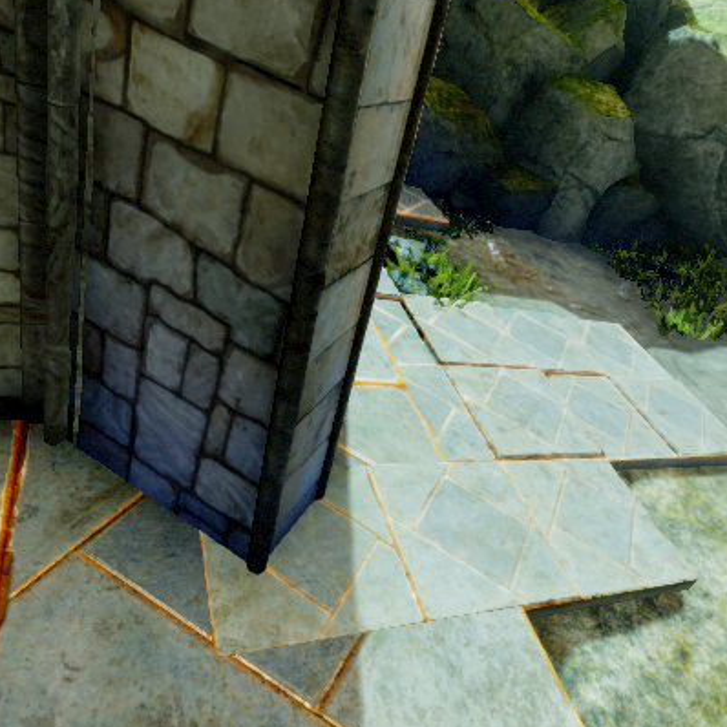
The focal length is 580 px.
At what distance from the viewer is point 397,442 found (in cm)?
431

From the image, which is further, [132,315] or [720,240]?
[720,240]

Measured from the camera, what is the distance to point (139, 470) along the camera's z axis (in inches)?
128

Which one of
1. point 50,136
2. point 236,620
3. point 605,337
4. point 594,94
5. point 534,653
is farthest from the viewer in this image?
point 594,94

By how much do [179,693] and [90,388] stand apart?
155 centimetres

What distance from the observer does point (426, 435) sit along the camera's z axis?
4.49m

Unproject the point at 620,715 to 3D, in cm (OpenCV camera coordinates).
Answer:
(150, 205, 341)

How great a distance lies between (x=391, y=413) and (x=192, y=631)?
7.24 ft

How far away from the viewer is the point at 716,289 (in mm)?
8693

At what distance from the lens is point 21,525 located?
9.73ft

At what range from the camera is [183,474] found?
3087 millimetres

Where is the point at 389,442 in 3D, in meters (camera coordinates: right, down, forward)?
(0.20, 0.58, 4.29)

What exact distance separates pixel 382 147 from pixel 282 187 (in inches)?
18.6

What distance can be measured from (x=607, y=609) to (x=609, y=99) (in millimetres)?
7984

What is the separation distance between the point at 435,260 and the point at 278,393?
5.02 meters

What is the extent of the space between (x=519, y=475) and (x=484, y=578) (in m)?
1.10

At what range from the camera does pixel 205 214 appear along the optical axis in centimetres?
230

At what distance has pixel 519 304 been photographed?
7442 mm

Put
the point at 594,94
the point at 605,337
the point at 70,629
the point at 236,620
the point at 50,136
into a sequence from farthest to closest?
the point at 594,94
the point at 605,337
the point at 236,620
the point at 70,629
the point at 50,136

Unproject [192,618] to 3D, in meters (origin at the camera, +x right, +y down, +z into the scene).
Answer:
(-0.82, 1.23, 2.87)

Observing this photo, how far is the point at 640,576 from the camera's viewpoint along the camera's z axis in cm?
405

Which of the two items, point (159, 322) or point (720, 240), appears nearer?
point (159, 322)
